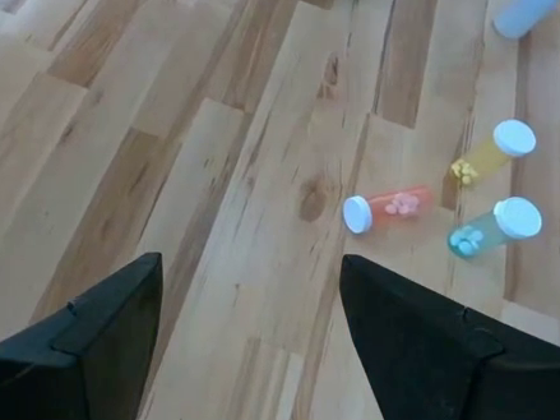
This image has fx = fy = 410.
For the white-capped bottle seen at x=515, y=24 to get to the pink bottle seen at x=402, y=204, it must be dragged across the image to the left.
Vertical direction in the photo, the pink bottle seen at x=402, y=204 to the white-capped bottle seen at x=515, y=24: up.
